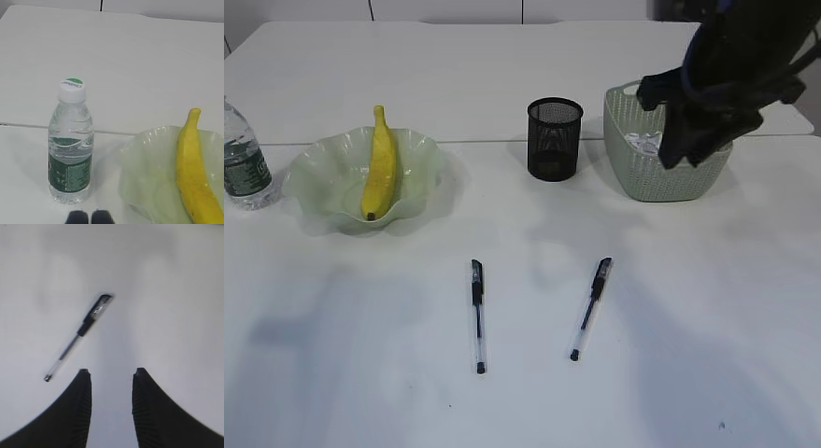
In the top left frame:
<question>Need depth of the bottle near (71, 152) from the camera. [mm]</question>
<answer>Approximately 417 mm.</answer>
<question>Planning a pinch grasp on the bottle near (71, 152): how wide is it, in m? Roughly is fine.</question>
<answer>Best guess: 0.06 m.</answer>
